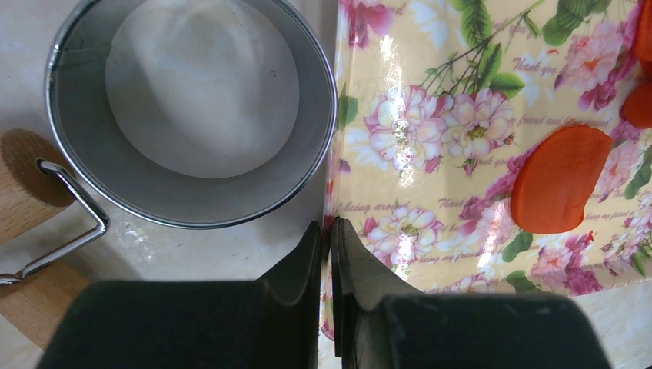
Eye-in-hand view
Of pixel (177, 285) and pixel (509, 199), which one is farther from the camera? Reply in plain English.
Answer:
Of pixel (509, 199) and pixel (177, 285), the camera is farther from pixel (509, 199).
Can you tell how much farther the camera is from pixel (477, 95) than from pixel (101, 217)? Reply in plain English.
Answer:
The camera's distance to pixel (477, 95) is greater than its distance to pixel (101, 217) by 40 mm.
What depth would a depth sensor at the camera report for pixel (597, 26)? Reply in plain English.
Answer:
Pixel (597, 26) is at a depth of 148 mm.
